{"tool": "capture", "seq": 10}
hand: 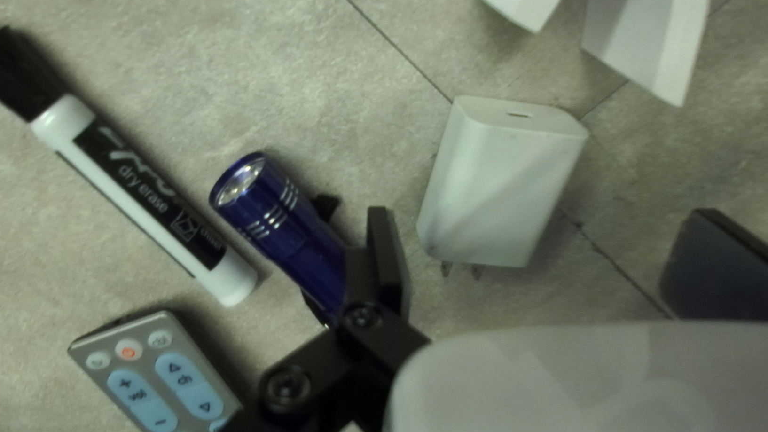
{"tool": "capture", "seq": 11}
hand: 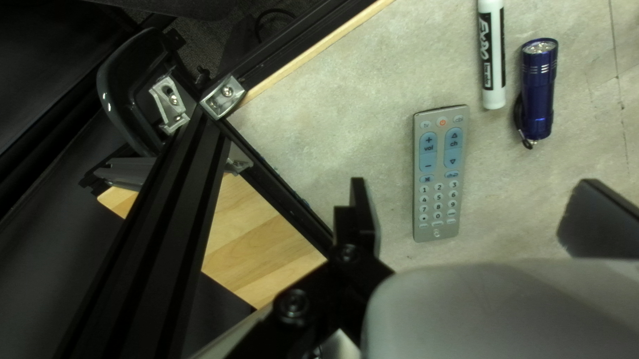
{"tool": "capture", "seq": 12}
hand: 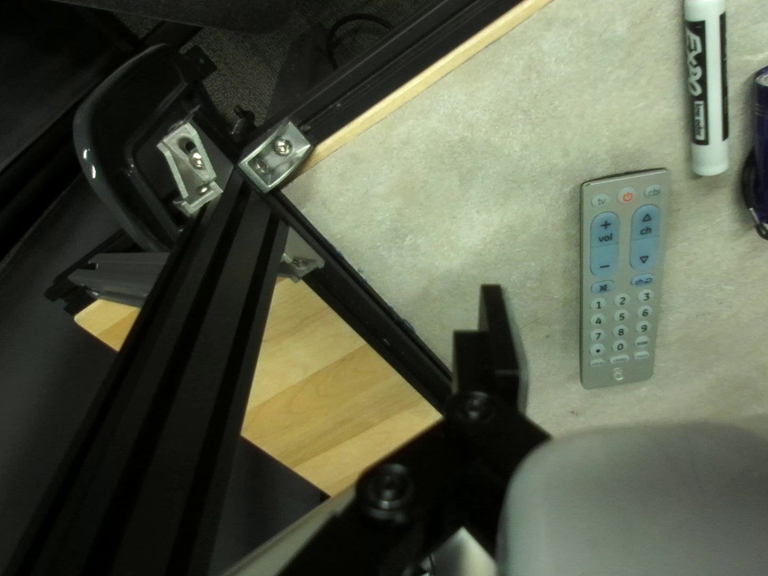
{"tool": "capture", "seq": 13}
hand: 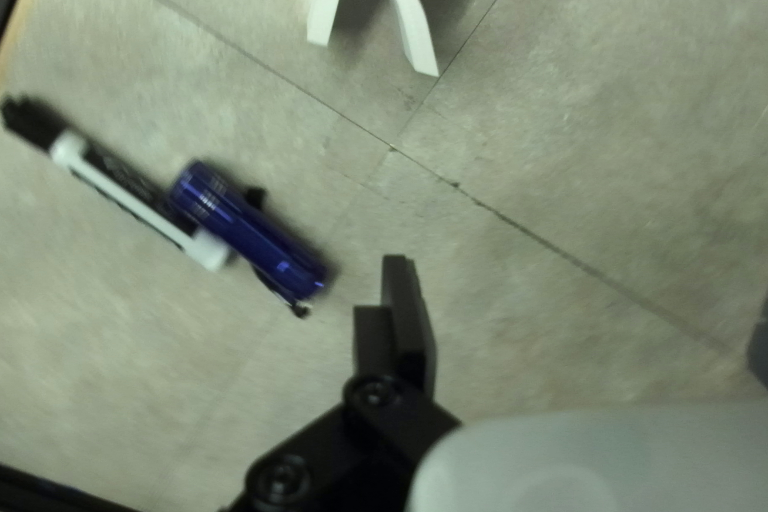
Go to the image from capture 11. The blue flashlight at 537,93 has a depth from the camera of 29.7 cm.
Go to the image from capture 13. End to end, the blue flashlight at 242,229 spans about 8.8 cm.
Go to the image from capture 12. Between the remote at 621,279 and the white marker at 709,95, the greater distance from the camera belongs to the remote.
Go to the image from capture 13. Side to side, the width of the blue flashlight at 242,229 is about 2.2 cm.
